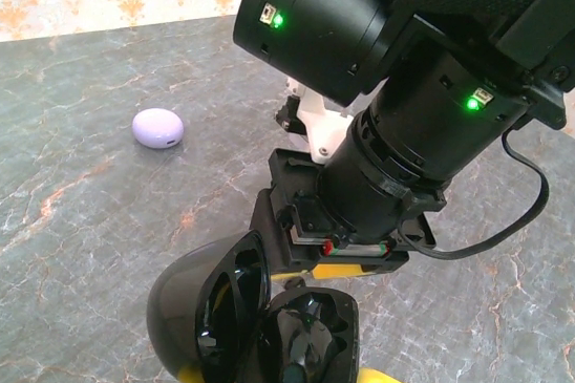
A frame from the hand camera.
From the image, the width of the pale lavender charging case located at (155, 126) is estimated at 1.9 in.
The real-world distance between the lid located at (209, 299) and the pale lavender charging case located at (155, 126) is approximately 14.6 in.
